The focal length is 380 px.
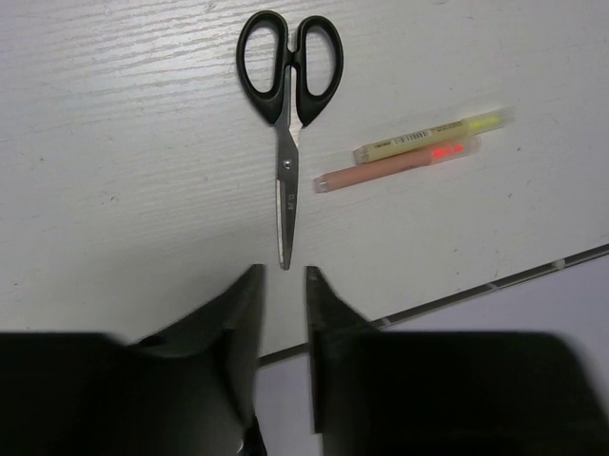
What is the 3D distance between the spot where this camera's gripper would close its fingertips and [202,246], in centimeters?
10.6

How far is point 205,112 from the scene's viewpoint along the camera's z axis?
0.222 metres

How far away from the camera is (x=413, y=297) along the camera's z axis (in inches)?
11.26

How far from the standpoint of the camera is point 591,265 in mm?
318

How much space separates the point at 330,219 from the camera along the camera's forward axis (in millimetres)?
255

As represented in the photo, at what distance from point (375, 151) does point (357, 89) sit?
41 mm

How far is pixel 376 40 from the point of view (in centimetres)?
23.4

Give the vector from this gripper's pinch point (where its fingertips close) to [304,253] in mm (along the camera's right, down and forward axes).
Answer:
(11, -2, 108)

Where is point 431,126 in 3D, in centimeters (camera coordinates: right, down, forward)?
(9.3, -7.2, 25.7)

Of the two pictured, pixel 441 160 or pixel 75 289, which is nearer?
pixel 75 289

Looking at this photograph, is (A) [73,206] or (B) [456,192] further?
(B) [456,192]

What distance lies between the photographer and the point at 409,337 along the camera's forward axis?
3.5 cm

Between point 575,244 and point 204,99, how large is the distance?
31.6cm

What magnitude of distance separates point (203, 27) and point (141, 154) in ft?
0.266

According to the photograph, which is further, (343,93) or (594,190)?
(594,190)

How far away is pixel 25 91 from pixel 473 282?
1.063 feet

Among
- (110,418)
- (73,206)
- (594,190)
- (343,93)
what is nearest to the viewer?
(110,418)

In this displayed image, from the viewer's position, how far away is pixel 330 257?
0.860 feet

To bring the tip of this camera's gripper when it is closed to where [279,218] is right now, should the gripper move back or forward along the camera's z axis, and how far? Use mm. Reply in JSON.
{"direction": "forward", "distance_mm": 96}

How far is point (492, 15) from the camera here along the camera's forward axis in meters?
0.248

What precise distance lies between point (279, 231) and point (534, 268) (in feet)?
0.719

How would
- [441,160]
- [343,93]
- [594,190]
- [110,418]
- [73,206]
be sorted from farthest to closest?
[594,190]
[441,160]
[343,93]
[73,206]
[110,418]

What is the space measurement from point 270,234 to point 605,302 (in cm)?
31.3

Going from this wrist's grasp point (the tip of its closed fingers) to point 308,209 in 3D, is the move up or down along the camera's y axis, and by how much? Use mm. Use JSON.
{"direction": "up", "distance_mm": 32}

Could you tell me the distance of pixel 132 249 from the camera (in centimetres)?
23.1

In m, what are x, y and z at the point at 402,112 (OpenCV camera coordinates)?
(0.070, -0.080, 0.249)

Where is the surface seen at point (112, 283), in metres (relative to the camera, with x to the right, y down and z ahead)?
(-0.116, 0.033, 0.233)
